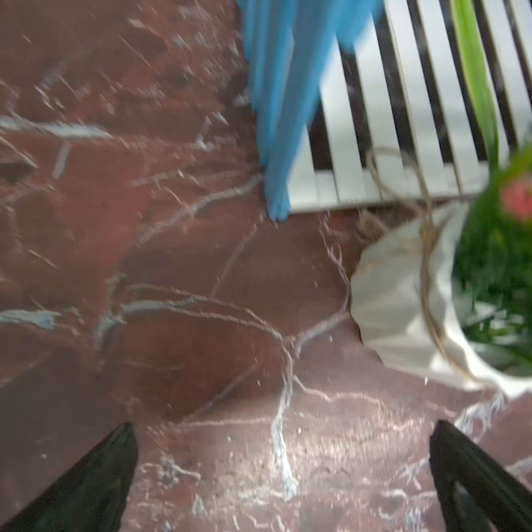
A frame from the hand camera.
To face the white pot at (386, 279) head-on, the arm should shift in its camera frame up.
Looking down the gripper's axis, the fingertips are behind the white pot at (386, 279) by 3 inches.
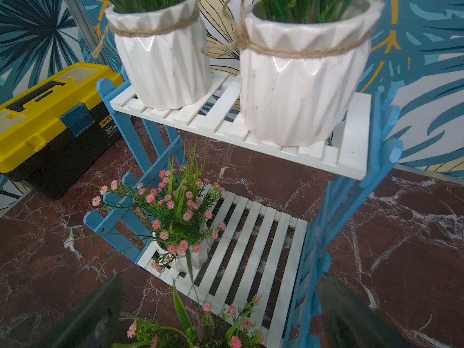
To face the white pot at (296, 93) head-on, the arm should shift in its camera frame up.
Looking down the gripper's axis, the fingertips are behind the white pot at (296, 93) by 3 inches.
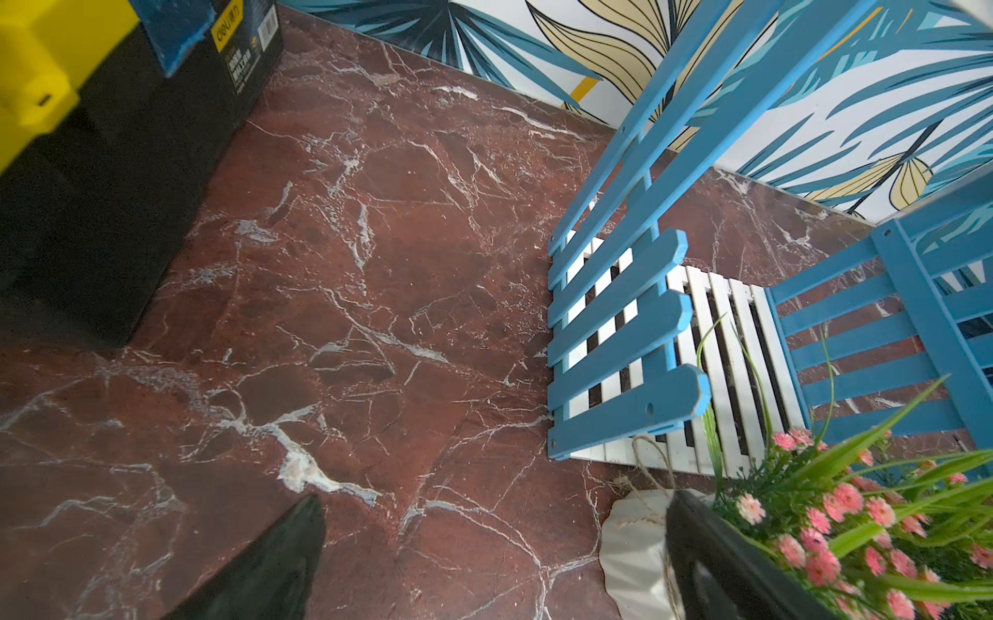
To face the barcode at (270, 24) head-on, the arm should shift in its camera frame up.
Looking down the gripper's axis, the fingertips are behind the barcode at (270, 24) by 14 inches.
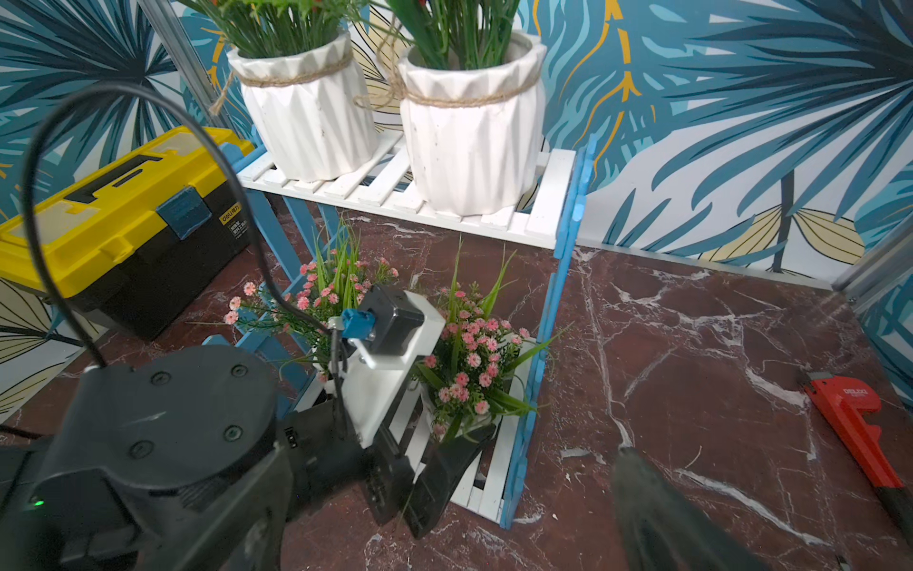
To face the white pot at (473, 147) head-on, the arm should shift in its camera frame up.
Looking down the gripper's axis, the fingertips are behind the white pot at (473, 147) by 5 inches.
